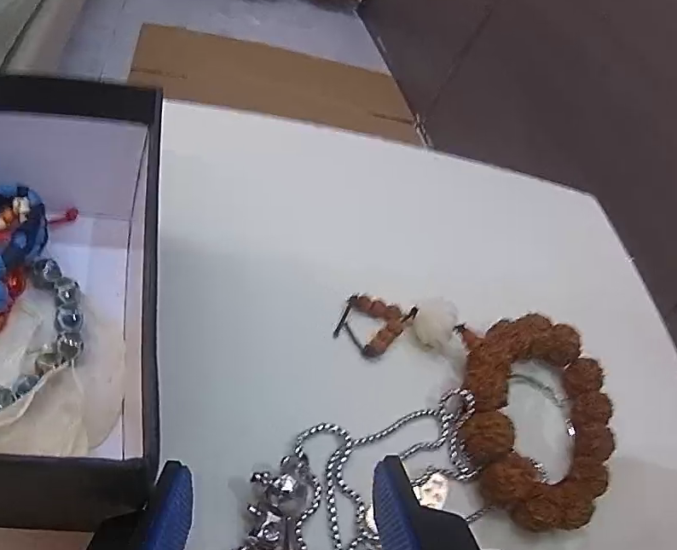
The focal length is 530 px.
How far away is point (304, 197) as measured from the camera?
0.233 meters

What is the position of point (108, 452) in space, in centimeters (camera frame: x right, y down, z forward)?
(-6.3, 4.8, 12.9)

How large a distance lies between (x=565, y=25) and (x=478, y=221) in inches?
30.90

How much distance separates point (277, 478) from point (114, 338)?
6.7 centimetres

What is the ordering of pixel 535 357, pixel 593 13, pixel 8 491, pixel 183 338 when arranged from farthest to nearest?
1. pixel 593 13
2. pixel 535 357
3. pixel 183 338
4. pixel 8 491

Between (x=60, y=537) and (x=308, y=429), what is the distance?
0.277ft

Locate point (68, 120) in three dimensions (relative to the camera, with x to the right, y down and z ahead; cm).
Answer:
(-8.1, -5.0, 14.1)

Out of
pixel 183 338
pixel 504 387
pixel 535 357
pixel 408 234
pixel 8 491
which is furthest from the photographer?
pixel 408 234

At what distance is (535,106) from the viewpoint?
90.4 cm

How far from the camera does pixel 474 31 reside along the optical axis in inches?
42.26

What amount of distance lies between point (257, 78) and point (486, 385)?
1100 mm

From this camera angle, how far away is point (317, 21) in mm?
1481

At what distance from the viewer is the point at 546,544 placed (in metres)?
0.169

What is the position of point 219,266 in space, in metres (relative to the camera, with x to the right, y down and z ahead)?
(-0.044, -0.003, 0.191)

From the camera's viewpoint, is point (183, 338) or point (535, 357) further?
point (535, 357)

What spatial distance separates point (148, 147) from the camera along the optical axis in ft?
0.458

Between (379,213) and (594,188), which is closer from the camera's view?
(379,213)

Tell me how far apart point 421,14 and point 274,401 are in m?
1.368

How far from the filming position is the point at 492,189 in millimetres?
303

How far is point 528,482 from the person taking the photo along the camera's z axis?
6.55 inches

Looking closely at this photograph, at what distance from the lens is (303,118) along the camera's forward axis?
1097mm

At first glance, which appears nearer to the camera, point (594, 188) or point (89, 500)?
point (89, 500)
